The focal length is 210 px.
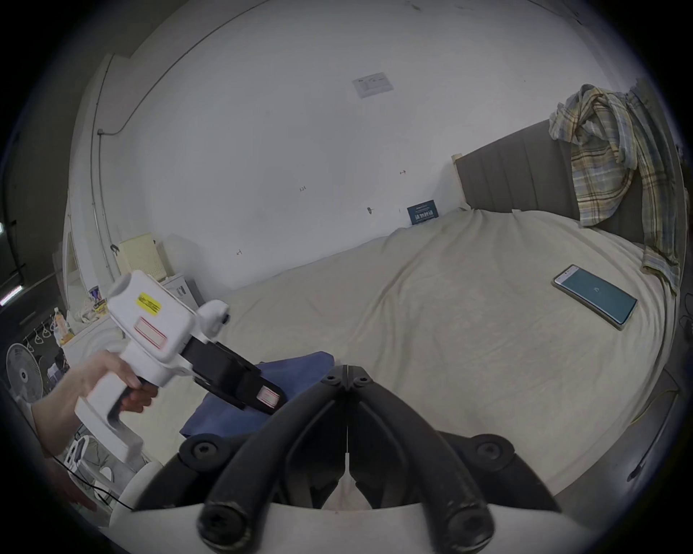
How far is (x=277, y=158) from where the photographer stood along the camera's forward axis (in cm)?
114.8

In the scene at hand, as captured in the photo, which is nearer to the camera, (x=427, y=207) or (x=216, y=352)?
(x=216, y=352)

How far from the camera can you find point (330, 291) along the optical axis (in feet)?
2.007

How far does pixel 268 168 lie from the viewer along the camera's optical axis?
1.175 m

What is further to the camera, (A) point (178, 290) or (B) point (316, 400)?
(A) point (178, 290)

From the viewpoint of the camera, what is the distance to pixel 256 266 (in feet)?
4.637

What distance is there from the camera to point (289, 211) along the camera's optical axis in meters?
1.260

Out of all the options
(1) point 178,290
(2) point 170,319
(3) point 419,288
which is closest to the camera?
(2) point 170,319

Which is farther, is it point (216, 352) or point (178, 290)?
point (178, 290)

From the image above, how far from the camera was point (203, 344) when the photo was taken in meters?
0.161

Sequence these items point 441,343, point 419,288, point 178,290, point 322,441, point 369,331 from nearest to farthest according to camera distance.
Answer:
point 322,441 → point 441,343 → point 369,331 → point 419,288 → point 178,290

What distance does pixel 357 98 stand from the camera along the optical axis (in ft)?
3.160

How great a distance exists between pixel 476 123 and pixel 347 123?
85.5cm

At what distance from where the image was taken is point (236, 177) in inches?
47.74

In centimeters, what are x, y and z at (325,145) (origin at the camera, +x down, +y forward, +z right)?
(-81.0, 109.7, -13.0)

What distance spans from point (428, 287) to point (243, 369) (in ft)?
1.195

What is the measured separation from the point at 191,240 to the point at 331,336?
171.0cm

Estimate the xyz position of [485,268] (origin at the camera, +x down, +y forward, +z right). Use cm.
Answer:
(-1.7, 36.7, 29.2)

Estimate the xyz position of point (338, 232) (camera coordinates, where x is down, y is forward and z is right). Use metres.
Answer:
(-0.279, 1.269, -0.046)

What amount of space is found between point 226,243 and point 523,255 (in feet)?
5.519

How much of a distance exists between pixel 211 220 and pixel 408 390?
5.561 ft

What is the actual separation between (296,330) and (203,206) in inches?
58.32

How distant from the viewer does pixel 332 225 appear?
1.259m
